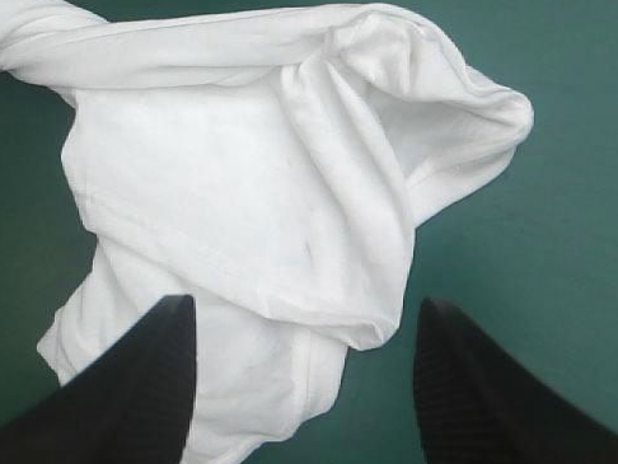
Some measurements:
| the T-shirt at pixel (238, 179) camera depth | 319mm |
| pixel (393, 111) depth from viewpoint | 306mm |
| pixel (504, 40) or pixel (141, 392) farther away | Pixel (504, 40) |
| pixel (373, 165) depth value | 310mm |
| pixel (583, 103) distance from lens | 300mm |
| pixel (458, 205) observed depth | 309mm |
